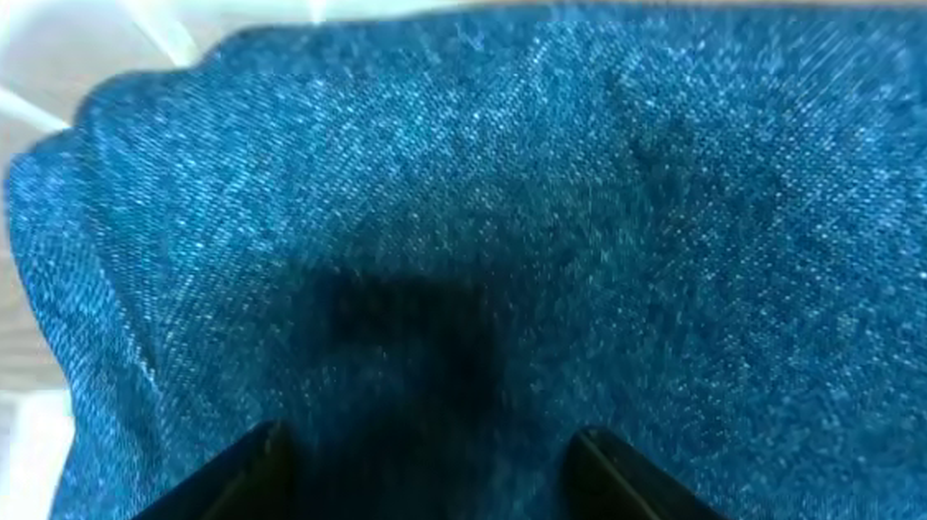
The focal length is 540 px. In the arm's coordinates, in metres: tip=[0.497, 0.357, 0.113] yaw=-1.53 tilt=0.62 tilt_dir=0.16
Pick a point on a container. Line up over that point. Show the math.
Container: at (53, 28)
Going straight down, the gripper lands at: (452, 405)
Gap right in the image ≈ -0.207 m
Gap up in the image ≈ 0.185 m
Image right, in the arm's axes = (cos(yaw), sin(yaw)) = (cos(-1.53), sin(-1.53)) = (0.041, -0.999)
Image up, in the arm's axes = (-sin(yaw), cos(yaw)) = (0.999, 0.041)
Move = gap right · image right + gap up · image up = -0.207 · (0.041, -0.999) + 0.185 · (0.999, 0.041) = (0.176, 0.214) m
Target = tip + move = (0.497, 0.357) + (0.176, 0.214) = (0.673, 0.571) m
Length of the move = √(0.176² + 0.214²) = 0.277 m
Lined up already (within 0.02 m)? 0.277 ≥ 0.02, so no
